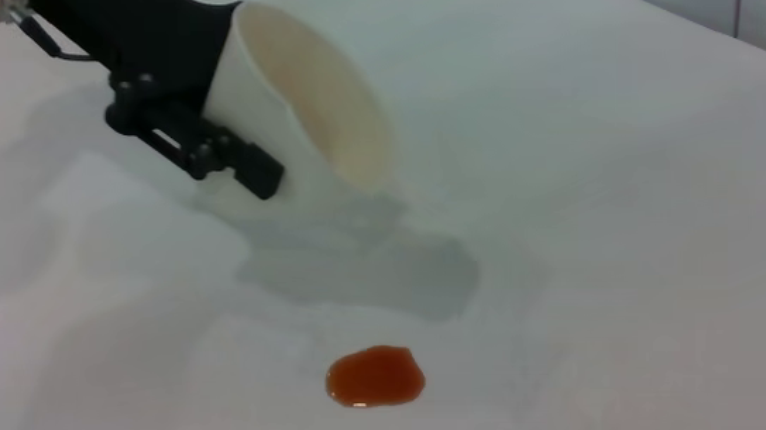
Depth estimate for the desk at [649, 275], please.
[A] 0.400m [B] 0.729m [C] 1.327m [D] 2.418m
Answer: [A] 0.400m
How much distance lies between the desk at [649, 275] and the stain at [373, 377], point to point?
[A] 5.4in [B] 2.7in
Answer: [A] 5.4in
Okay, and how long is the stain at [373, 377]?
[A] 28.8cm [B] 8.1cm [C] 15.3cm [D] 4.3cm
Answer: [D] 4.3cm
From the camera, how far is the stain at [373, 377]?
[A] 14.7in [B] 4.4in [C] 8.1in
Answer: [A] 14.7in
